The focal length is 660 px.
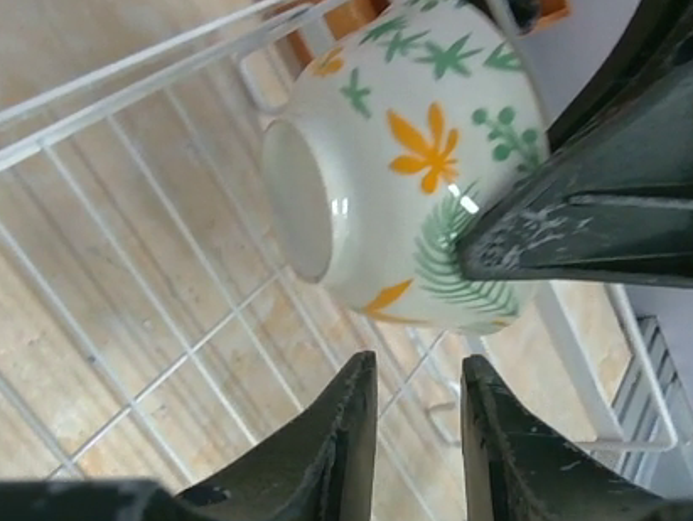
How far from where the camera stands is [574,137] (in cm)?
18.2

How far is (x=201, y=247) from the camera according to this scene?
30.5 cm

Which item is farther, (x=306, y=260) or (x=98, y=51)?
(x=98, y=51)

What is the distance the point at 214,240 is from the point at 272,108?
8.0 cm

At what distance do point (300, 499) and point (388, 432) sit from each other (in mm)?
302

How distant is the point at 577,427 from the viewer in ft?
1.674

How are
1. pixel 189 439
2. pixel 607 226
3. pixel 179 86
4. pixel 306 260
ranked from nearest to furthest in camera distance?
pixel 607 226, pixel 306 260, pixel 189 439, pixel 179 86

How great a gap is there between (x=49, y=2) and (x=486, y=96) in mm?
191

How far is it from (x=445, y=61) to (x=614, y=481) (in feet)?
0.455

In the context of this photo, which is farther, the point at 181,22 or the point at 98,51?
the point at 181,22

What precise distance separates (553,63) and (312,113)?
43.8 cm

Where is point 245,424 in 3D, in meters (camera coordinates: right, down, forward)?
(-0.046, 0.075, 0.304)

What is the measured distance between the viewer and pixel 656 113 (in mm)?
165

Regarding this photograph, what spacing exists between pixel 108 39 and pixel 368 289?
0.173 meters

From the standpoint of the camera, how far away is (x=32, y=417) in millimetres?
243

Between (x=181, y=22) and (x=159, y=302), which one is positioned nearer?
(x=159, y=302)

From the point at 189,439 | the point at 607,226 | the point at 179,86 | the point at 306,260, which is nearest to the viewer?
the point at 607,226

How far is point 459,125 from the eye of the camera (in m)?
0.180

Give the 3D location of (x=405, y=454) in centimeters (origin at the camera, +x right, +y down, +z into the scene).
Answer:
(3.4, 11.1, 37.1)

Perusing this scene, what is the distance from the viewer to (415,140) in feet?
0.595

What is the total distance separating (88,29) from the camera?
286 millimetres

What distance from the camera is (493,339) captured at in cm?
44.8

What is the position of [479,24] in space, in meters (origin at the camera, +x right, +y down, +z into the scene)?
(0.039, -0.069, 0.192)
